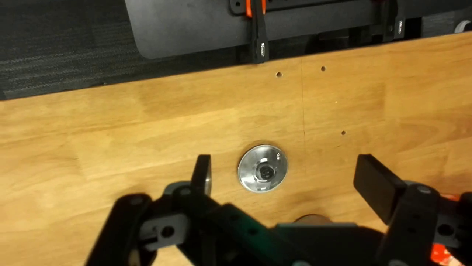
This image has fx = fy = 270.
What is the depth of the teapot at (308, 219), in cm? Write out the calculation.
Physical span ≈ 7.1 cm
Endpoints: (295, 219), (330, 219)
Span in the image = 330 − 295 = 35 px
Depth = focal length × physical span / span in the image = 270 × 7.1 / 35 = 54.8 cm
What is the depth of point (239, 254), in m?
0.079
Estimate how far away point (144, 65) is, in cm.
118.9
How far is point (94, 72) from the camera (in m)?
1.164
